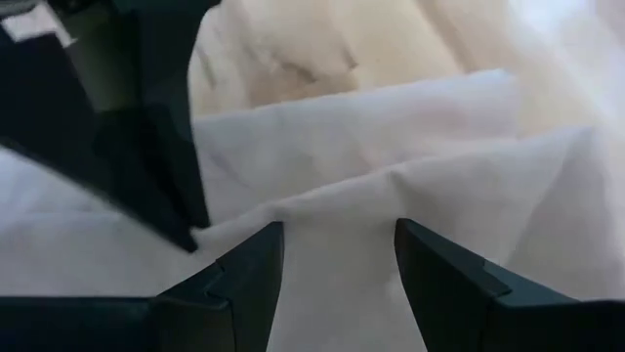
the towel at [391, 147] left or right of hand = right
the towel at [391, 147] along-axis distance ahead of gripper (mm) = 33
